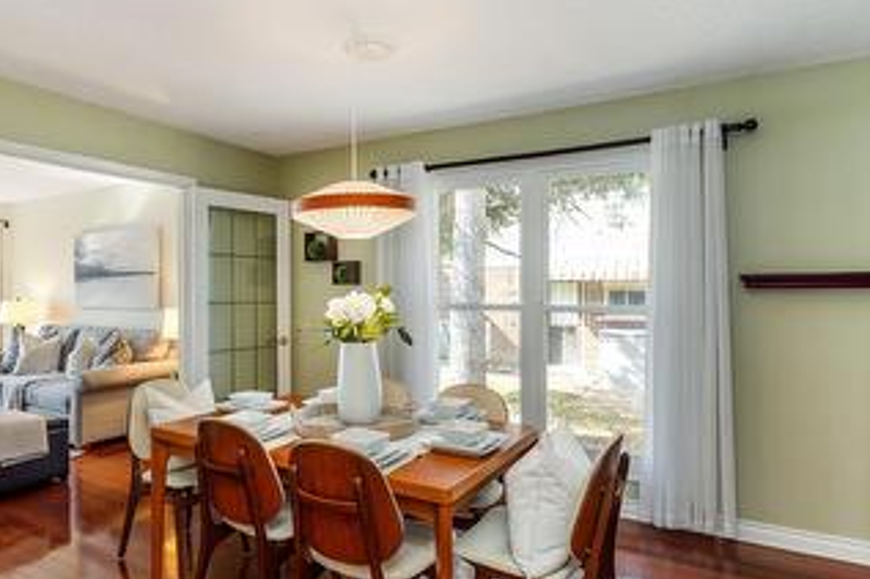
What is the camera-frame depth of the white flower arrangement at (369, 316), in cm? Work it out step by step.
Opposite edges: (325, 332), (411, 335)
Physical size across the line of sight ≈ 36.0 cm
Size in pixels = sqrt((411 - 325)^2 + (335 - 332)^2) = 86 px
Focal length ≈ 590 px
Distance from the camera = focal length * physical size / size in pixels = 590 * 36.0 / 86 = 247.0 cm
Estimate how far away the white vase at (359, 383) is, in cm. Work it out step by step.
Opposite edges: (359, 342), (359, 424)
Physical size across the line of sight ≈ 35.6 cm
Size in pixels = 424 - 342 = 82 px
Distance from the camera = focal length * physical size / size in pixels = 590 * 35.6 / 82 = 256.1 cm
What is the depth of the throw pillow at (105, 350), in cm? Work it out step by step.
Opposite edges: (112, 328), (104, 366)
Physical size across the line of sight ≈ 37.3 cm
Size in pixels = sqrt((112 - 104)^2 + (366 - 328)^2) = 39 px
Distance from the camera = focal length * physical size / size in pixels = 590 * 37.3 / 39 = 564.3 cm
